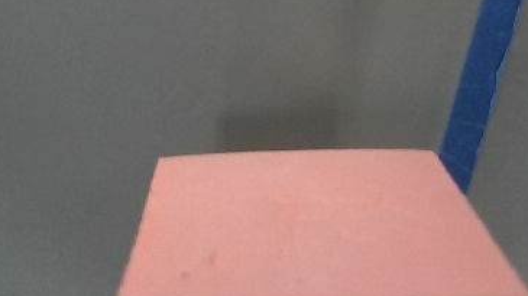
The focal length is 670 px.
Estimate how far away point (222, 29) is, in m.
0.172
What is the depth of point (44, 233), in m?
0.185
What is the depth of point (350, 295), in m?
0.102
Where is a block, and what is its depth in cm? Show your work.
Position in the image: (318, 277)
Edges: (123, 278), (518, 278)
Apparent span = 518 − 123 = 395 px
Real span ≈ 6.3 cm
Depth = focal length × real span ÷ apparent span = 670 × 6.3 ÷ 395 = 10.7 cm
